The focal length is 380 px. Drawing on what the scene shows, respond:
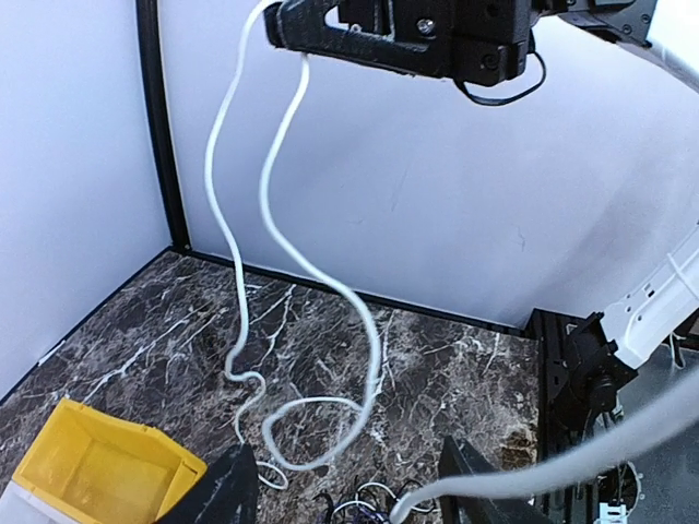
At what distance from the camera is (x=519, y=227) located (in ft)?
1.709

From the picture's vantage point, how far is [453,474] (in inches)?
2.91

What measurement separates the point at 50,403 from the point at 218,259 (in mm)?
426

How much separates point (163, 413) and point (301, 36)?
17.92 inches

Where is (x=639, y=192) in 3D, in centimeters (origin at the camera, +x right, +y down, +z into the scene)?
(43.6, -10.3, 41.9)

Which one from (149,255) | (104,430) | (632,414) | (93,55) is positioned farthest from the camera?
(149,255)

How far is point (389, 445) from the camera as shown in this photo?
0.391 m

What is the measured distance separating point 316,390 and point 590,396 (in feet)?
1.066

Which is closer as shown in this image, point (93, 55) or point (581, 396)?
point (581, 396)

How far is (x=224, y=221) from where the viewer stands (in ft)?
2.320

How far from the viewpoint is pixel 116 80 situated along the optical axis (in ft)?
1.695

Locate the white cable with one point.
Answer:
[241,297]

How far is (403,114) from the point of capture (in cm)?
49.6

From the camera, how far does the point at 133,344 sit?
503mm

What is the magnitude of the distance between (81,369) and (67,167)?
0.317 m

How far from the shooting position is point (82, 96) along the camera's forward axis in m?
0.463

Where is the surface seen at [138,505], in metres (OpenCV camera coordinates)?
(-0.218, 0.262, 0.305)

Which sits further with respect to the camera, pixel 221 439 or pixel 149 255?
pixel 149 255
